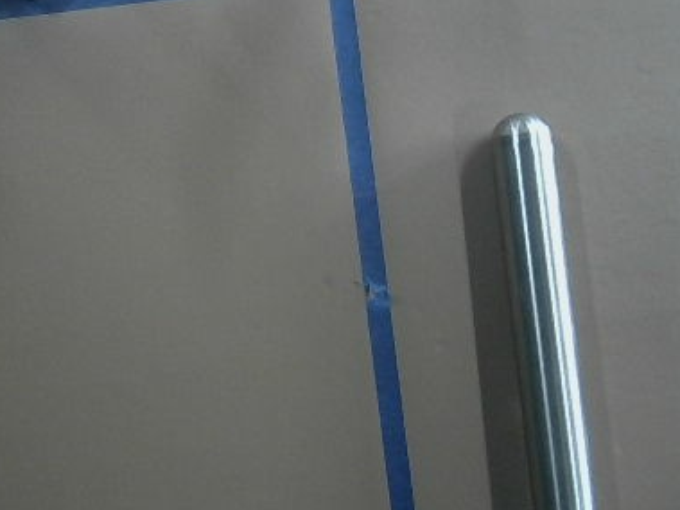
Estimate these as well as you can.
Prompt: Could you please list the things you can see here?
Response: A shiny metal rod, blue tape and a grey-brown surface.

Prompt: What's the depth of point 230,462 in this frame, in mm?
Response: 351

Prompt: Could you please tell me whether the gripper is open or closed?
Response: The gripper isn't visible.

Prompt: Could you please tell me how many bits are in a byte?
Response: There are eight bits in a byte.

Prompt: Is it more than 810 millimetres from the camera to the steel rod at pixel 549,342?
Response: no

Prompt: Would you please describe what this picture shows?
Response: A shiny, round-ended metal rod lies on a plain grey-brown surface marked with strips of blue tape.

